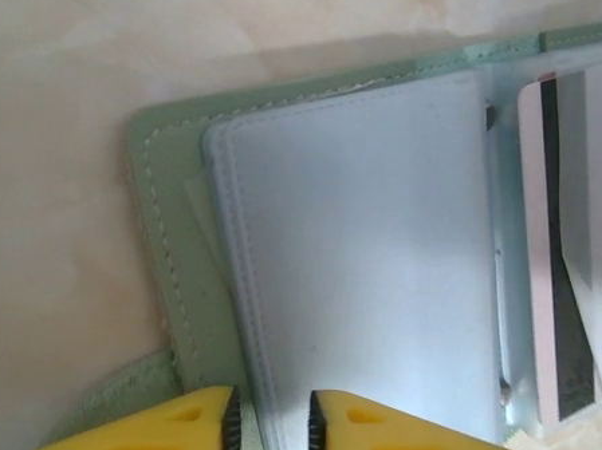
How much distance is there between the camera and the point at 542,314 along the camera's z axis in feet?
0.409

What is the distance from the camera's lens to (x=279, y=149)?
9.0 cm

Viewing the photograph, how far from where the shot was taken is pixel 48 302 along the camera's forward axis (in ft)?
0.267

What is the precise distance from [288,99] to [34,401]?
67mm

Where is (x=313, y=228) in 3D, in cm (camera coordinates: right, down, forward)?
(0.2, 0.1, 9.5)

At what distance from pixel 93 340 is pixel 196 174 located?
0.033 metres

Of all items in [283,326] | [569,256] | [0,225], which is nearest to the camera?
[0,225]

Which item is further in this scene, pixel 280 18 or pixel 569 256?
pixel 569 256

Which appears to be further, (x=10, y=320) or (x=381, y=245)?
(x=381, y=245)

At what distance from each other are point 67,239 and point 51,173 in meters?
0.011

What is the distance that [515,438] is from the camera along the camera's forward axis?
0.154 meters

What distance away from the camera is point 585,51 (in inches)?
4.67

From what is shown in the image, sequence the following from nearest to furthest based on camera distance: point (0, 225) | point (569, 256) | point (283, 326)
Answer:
point (0, 225), point (283, 326), point (569, 256)

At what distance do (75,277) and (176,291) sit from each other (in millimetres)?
17

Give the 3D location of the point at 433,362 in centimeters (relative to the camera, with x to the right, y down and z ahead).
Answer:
(2.8, 2.9, 11.3)

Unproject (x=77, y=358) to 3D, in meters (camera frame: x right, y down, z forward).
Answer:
(-0.037, 0.022, 0.085)

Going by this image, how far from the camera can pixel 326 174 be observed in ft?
0.309

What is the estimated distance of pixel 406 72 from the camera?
0.110 m

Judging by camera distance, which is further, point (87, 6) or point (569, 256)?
point (569, 256)

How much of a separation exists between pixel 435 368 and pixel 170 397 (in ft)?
0.181

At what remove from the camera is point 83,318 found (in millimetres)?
85

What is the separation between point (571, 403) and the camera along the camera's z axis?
137 millimetres

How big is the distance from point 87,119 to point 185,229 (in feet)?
0.078
